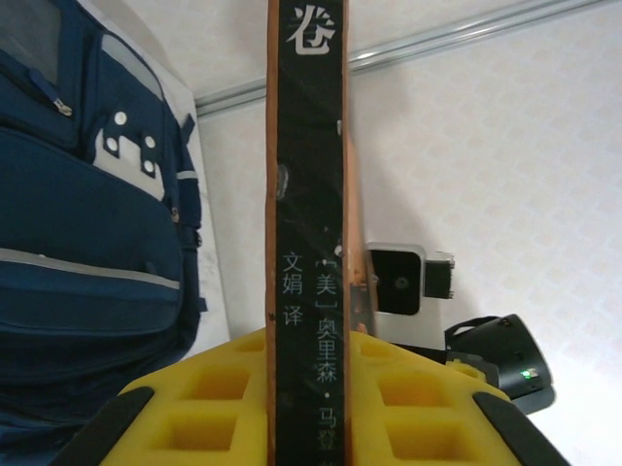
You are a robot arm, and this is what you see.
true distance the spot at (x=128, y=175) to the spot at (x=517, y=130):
639 millimetres
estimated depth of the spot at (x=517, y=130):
676 millimetres
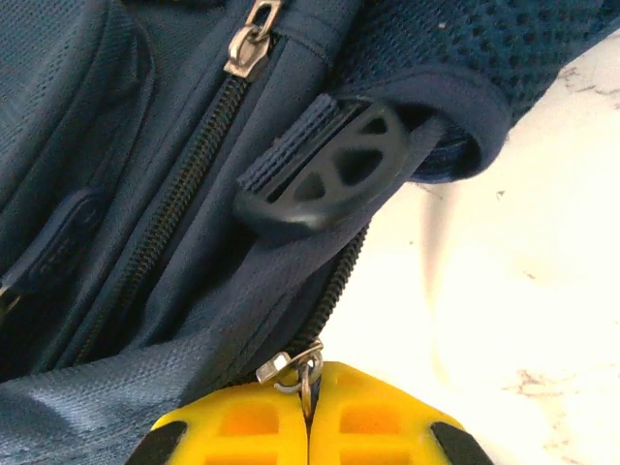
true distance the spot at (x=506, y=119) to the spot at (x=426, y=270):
82 millimetres
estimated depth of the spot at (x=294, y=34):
89 millimetres
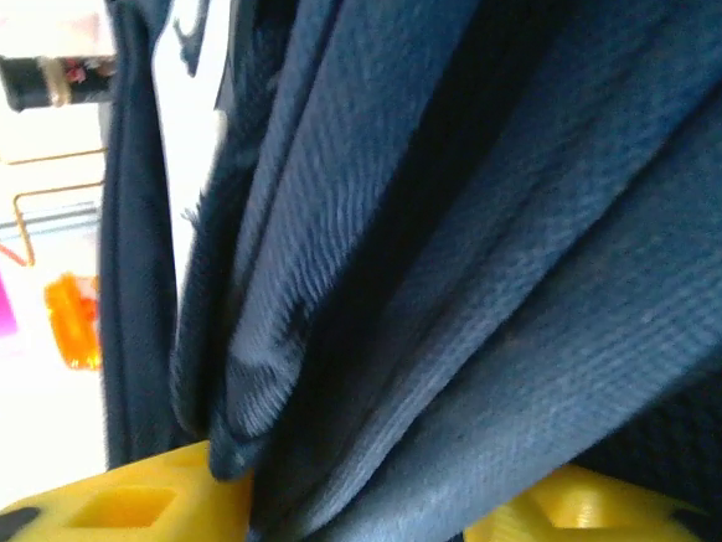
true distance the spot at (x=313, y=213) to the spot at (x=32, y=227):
844 millimetres
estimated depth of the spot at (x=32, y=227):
738 millimetres
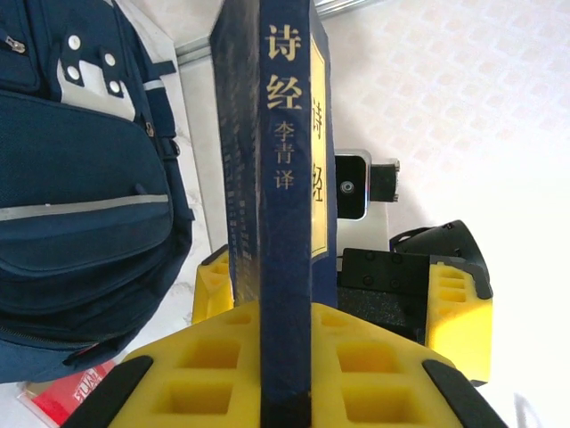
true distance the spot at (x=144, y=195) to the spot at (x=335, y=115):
442 millimetres
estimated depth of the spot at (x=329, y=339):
70 millimetres
